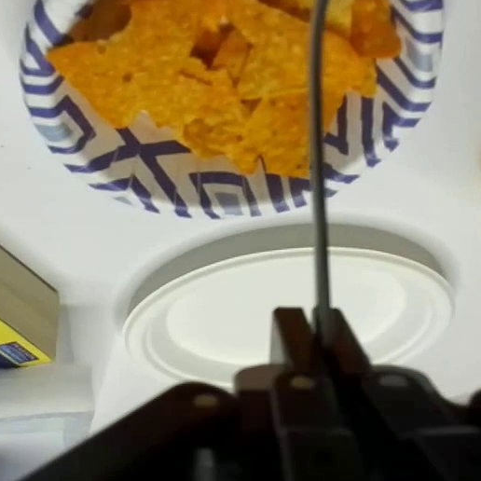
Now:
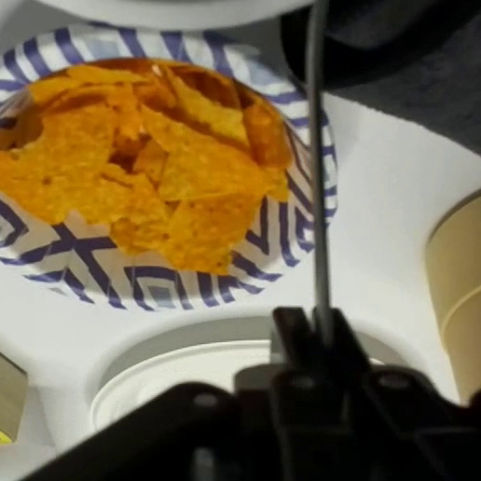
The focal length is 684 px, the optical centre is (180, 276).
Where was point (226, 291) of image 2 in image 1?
[298, 195]
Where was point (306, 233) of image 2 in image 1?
[394, 130]
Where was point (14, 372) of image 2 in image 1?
[47, 291]
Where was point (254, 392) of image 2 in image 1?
on the gripper
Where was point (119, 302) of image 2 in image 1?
[186, 210]
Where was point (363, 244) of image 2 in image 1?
[425, 144]
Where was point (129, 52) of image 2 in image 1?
out of view
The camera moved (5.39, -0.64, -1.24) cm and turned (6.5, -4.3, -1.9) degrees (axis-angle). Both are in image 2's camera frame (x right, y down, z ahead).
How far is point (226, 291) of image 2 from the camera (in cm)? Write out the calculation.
Match in image 1: (298, 195)
Lens distortion: small
Without the rotation = (298, 195) rotated by (-6.5, 4.3, 1.9) degrees = (352, 277)
Disparity in x = 352 - 226 = 126 px
Pixels from centre = 352 - 180 = 172 px
Depth = (focal length · move right - pixels from centre · move ahead) / disparity = (684 · 5.39 - 172 · (-1.24)) / 126 = (3686.76 - (-213.28)) / 126 = 3900.04 / 126 = 31.0 cm
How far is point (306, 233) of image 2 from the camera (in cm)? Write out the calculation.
Match in image 1: (394, 130)
Lens distortion: small
Without the rotation = (394, 130) rotated by (-6.5, 4.3, 1.9) degrees = (451, 215)
Disparity in x = 451 - 306 = 145 px
Pixels from centre = 451 - 180 = 271 px
Depth = (focal length · move right - pixels from centre · move ahead) / disparity = (684 · 5.39 - 271 · (-1.24)) / 145 = (3686.76 - (-336.04)) / 145 = 4022.8 / 145 = 27.7 cm
